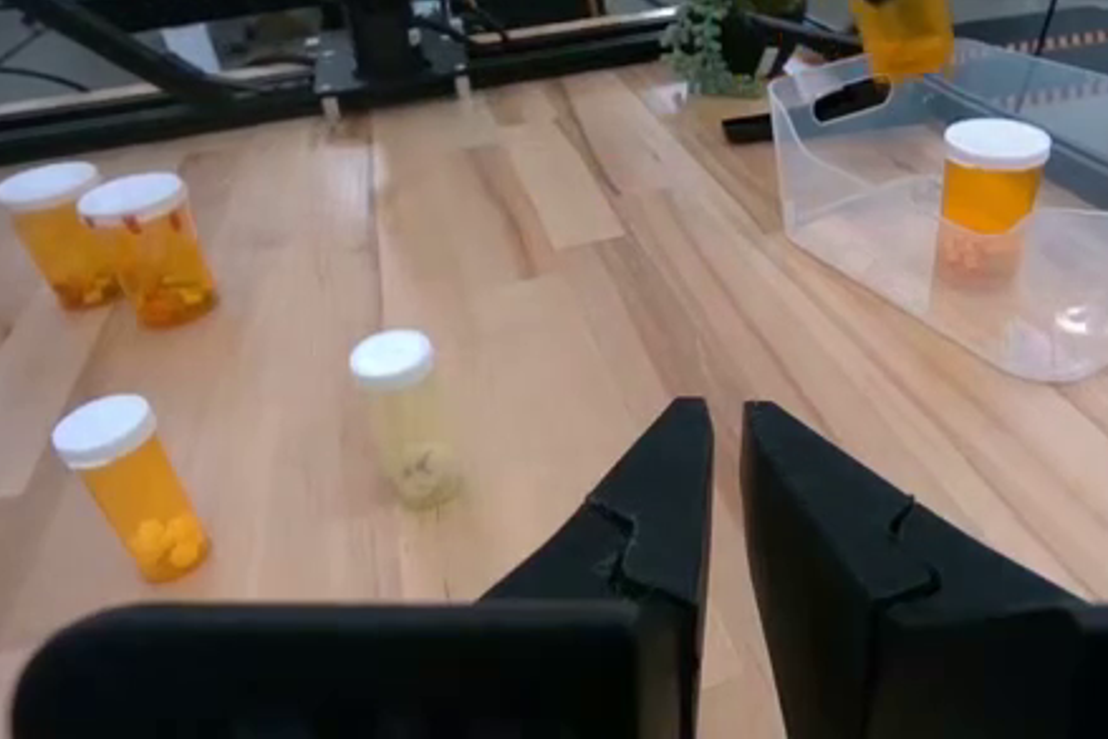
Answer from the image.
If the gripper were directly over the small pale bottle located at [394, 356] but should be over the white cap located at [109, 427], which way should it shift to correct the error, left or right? left
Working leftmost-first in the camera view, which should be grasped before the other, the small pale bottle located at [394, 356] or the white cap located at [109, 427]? the white cap
